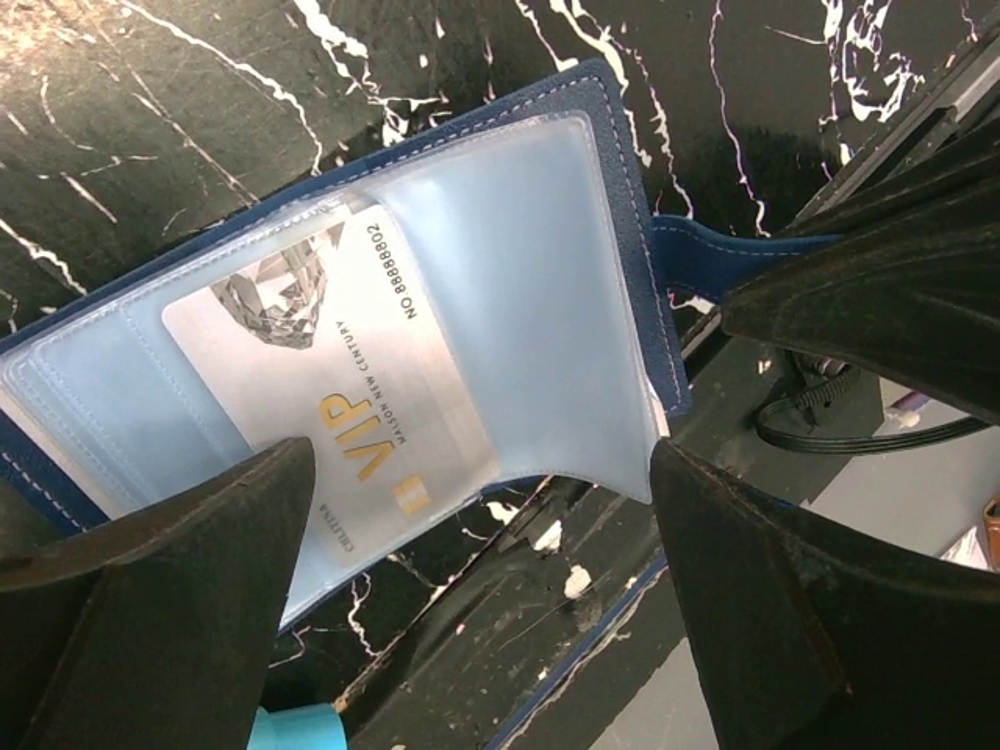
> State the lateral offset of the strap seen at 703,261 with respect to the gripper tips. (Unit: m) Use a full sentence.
The left/right displacement of the strap seen at 703,261 relative to the tool tip is 0.055 m right.
